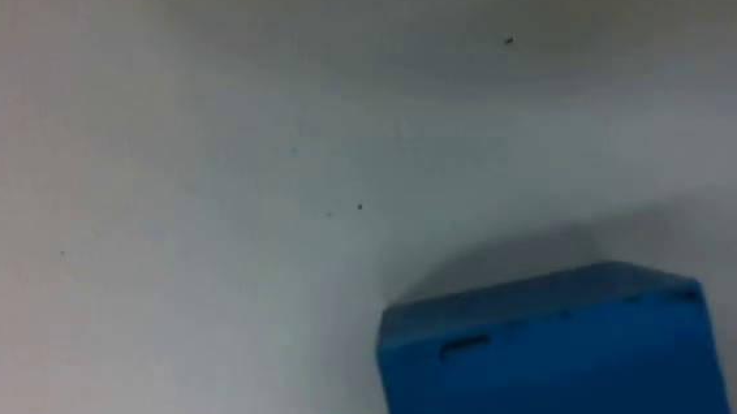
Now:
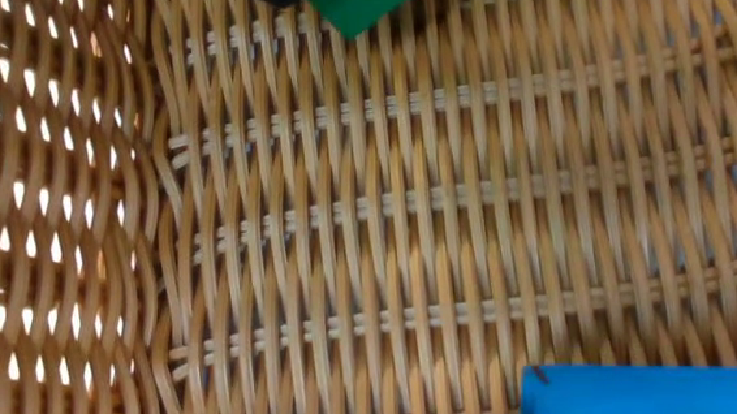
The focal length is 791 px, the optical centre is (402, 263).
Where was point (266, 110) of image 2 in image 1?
out of view
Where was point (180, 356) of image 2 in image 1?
out of view
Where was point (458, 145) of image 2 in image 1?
out of view
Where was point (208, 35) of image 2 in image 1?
out of view
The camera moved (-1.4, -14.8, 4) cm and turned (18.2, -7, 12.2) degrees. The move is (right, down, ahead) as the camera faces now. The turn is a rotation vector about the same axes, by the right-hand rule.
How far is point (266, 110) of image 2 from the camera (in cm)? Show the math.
In image 1: out of view, so can't triangulate
Estimated depth ~ 17.6 cm
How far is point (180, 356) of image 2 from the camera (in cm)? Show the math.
In image 1: out of view, so can't triangulate
Estimated depth ~ 16.6 cm
